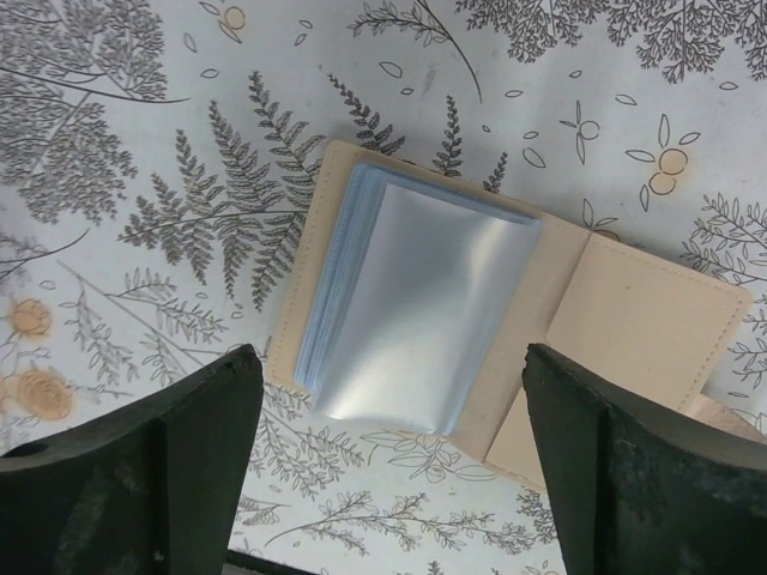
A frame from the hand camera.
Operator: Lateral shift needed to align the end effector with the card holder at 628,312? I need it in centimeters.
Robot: 9.0 cm to the right
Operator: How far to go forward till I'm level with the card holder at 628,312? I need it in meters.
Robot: 0.040 m
